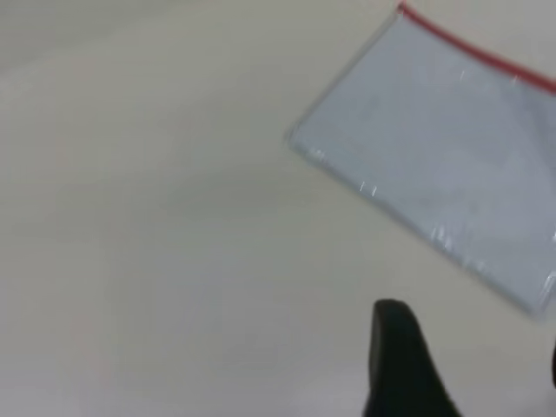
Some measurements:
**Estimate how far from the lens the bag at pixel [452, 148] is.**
23.1 inches

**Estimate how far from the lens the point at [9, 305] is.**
20.3 inches

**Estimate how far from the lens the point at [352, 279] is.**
20.9 inches

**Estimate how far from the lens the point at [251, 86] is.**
24.2 inches

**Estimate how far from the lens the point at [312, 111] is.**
23.8 inches

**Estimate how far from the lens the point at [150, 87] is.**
24.1 inches

